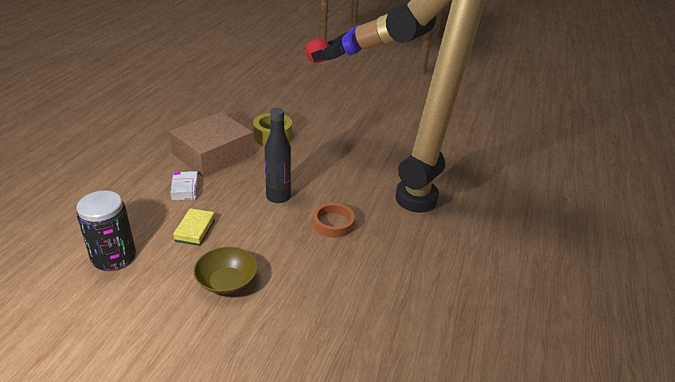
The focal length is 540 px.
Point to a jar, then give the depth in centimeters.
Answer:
(106, 230), 101.5 centimeters

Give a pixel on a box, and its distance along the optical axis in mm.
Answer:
[184, 185], 1275 mm

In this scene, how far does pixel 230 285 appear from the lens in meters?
1.060

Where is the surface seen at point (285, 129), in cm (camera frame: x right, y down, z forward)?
(-14.2, -16.8, 146.4)

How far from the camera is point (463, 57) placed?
105.1 cm

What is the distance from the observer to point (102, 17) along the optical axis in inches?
86.44

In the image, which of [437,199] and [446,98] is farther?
[437,199]

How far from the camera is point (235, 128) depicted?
4.617 feet

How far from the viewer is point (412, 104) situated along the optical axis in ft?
5.651

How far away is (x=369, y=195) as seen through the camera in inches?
52.18

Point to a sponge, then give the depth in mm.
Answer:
(194,227), 1161 mm

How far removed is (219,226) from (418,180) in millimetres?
462

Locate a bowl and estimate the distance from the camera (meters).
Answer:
[224,270], 1.092 meters

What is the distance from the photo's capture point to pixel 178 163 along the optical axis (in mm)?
1392

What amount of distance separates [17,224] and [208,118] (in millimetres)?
519

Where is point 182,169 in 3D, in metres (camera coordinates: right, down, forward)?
(-0.395, -0.056, 1.373)

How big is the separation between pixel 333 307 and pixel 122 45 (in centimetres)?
144.0

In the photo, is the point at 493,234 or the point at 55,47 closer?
the point at 493,234

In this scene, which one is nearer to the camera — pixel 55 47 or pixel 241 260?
pixel 241 260

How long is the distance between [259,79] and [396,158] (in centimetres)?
61.3

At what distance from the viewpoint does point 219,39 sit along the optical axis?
2.072 metres
